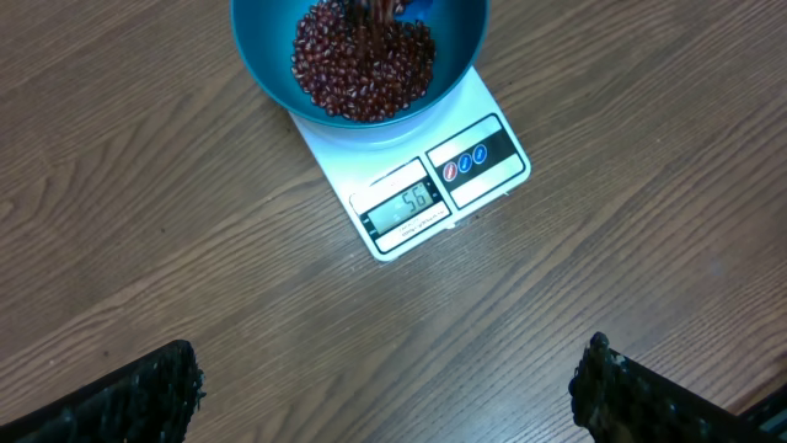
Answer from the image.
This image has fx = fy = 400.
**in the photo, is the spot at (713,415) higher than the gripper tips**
Nope.

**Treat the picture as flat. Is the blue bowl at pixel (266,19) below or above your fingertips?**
The blue bowl at pixel (266,19) appears above the fingertips in the picture.

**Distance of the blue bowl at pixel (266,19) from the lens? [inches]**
11.5 inches.

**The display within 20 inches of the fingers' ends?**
yep

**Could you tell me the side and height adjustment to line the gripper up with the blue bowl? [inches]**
Needs 3.7 inches to the left and 3.1 inches up to point at the blue bowl.

